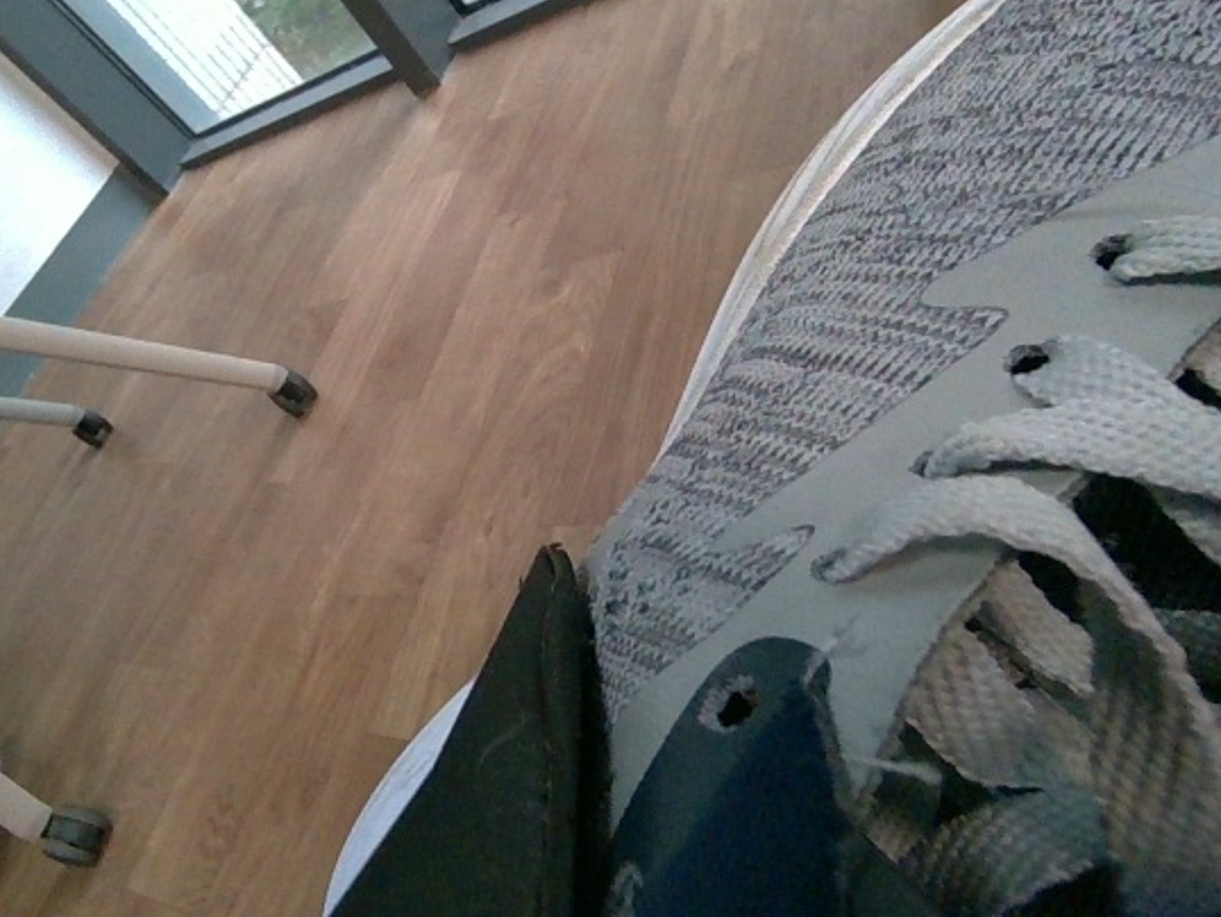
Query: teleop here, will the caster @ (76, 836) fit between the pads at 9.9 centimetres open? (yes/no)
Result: Yes
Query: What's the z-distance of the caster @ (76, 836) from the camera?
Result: 82.3 centimetres
